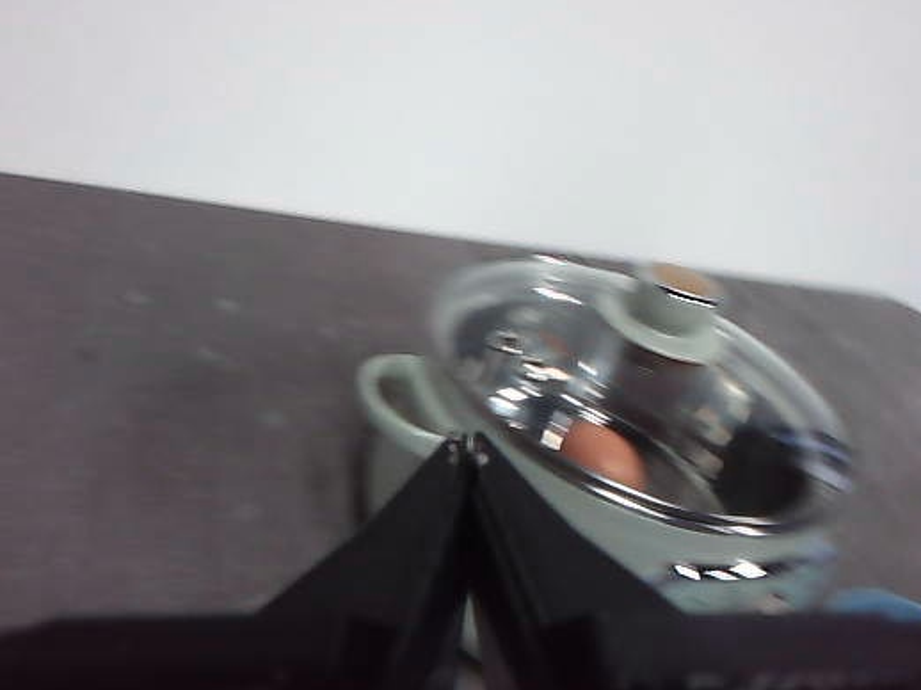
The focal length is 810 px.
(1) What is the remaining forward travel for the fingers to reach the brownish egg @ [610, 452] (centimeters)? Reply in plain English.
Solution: The approach depth from the fingertips to the brownish egg @ [610, 452] is about 29.2 centimeters.
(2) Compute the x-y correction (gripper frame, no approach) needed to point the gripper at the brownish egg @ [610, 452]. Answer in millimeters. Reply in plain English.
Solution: In gripper coordinates, pointing the fingers straight at the brownish egg @ [610, 452] calls for a shift of 81 millimeters right and 173 millimeters down.
